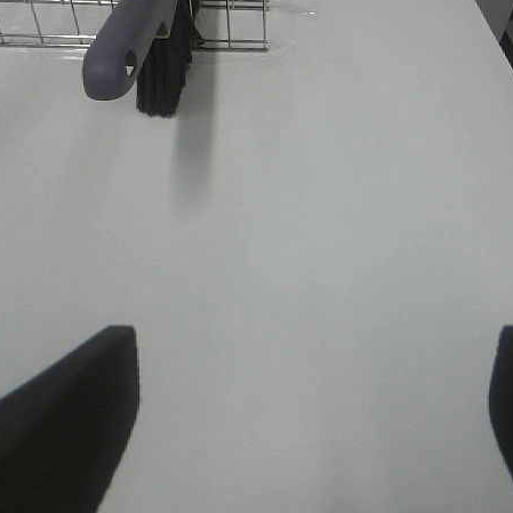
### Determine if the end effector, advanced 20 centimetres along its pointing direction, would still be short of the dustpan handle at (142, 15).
yes

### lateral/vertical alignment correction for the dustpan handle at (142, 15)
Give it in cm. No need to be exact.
left: 11 centimetres, then up: 6 centimetres

